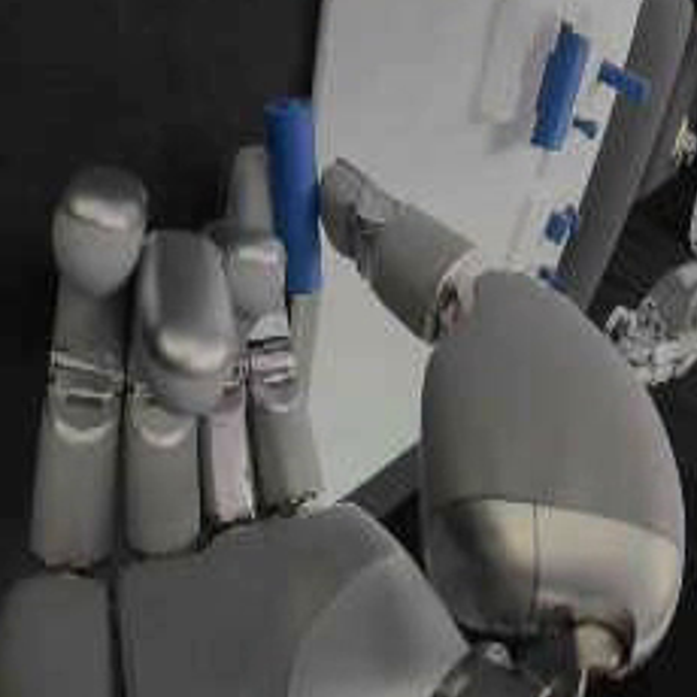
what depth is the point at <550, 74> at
7.7 inches
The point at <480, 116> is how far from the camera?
8.0 inches
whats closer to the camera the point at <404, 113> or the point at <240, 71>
the point at <240, 71>
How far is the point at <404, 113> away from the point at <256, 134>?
2.8 inches
